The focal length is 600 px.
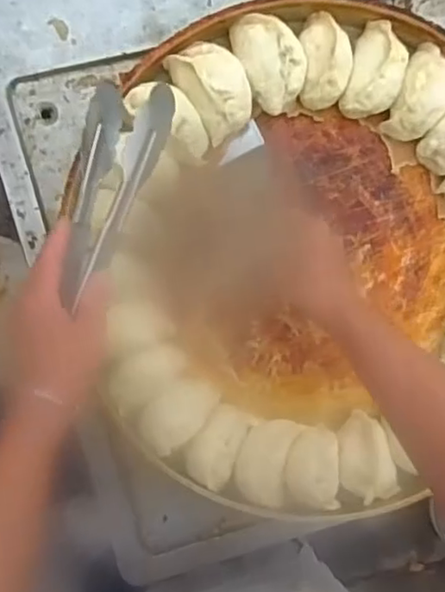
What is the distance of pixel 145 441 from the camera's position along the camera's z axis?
0.621 m

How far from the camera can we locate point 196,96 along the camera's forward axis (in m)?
0.646

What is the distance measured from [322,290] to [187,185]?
0.215 meters

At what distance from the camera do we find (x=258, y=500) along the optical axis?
2.087 feet

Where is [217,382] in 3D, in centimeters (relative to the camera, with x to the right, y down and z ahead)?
(-0.5, 9.7, 66.6)

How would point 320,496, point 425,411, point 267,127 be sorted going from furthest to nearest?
point 267,127
point 320,496
point 425,411

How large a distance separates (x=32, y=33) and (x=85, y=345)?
42.6 cm

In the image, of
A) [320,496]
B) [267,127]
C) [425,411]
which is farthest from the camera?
[267,127]

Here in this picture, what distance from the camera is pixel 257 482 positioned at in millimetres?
637

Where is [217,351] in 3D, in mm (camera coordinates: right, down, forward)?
(-5, 63, 671)

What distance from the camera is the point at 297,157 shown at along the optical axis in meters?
0.693

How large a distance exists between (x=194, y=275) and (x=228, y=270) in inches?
1.58

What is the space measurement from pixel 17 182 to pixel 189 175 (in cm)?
20.1

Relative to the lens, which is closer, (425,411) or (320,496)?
(425,411)

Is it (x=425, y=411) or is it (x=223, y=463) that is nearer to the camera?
(x=425, y=411)

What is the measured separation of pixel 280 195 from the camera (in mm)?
678

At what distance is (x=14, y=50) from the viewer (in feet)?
2.339

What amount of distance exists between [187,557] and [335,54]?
589 millimetres

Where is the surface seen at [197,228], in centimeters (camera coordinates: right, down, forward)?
(-2.7, -7.1, 66.4)

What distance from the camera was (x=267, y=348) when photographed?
684mm

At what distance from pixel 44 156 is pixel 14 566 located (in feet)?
1.553

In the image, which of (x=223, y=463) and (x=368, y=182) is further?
(x=368, y=182)

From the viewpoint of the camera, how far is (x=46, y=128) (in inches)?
28.24
